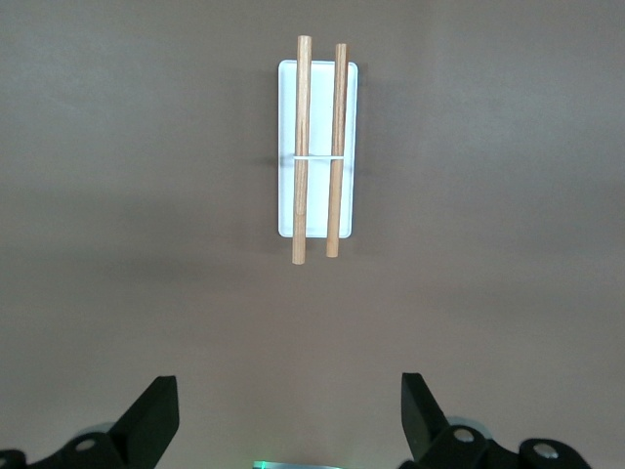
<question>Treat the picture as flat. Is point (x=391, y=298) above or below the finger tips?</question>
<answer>Above.</answer>
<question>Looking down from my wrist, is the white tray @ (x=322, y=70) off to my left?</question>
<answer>Nope.</answer>
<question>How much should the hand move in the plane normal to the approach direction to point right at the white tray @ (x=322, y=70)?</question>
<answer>Right 0.8in; up 10.0in.</answer>
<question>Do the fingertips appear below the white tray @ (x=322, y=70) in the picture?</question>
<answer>Yep.</answer>
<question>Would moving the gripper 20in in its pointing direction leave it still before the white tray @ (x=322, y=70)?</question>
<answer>Nope.</answer>
